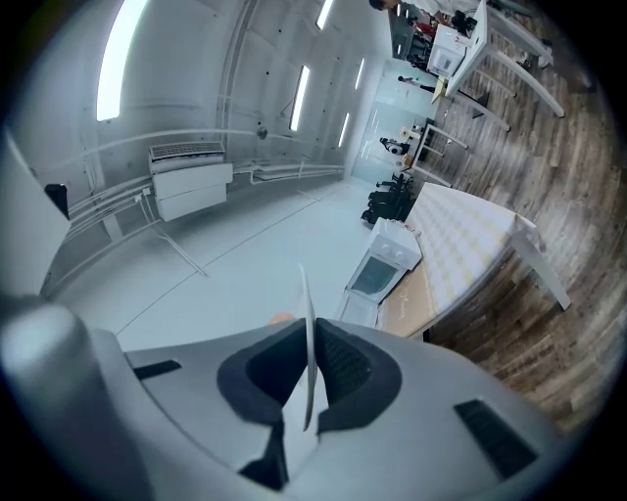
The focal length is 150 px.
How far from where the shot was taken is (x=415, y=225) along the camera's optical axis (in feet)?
2.824

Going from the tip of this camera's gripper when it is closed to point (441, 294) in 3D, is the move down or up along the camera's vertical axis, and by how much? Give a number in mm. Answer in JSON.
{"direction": "down", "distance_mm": 93}

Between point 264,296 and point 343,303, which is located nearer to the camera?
point 343,303

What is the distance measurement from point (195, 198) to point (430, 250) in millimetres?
2120

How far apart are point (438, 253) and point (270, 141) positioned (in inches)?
146.41

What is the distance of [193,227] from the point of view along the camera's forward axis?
1516 millimetres

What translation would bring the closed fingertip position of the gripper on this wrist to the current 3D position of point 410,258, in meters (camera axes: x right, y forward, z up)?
(0.461, 0.508, 0.004)

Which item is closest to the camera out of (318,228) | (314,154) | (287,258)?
(287,258)

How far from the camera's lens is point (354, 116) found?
4327 millimetres

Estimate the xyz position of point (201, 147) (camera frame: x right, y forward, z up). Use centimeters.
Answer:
(-122.2, 119.6, 110.7)

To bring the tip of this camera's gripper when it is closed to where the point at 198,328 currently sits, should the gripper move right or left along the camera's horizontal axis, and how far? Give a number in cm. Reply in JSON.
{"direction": "left", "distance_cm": 72.6}

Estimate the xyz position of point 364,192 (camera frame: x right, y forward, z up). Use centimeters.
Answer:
(183.6, 491.7, 199.9)

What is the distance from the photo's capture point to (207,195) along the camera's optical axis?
1.498 m

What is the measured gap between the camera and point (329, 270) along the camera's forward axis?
145.4cm

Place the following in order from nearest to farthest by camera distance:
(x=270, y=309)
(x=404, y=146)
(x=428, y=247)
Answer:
(x=428, y=247) < (x=270, y=309) < (x=404, y=146)

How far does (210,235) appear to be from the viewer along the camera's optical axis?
148.0cm

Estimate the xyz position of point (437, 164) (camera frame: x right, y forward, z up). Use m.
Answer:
(2.851, 2.532, 1.923)

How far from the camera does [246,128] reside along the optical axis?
84.60 inches

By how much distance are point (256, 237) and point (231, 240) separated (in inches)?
10.81

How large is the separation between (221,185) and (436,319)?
2.255 meters

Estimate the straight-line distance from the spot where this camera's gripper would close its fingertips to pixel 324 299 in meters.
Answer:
1.124

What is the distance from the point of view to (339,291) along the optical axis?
126.7 centimetres

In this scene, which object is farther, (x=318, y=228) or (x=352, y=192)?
(x=352, y=192)

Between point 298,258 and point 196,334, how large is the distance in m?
1.070

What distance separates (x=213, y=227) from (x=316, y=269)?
1356 millimetres

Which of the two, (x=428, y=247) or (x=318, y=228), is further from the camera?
(x=318, y=228)

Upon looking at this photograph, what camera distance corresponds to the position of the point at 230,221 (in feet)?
5.847
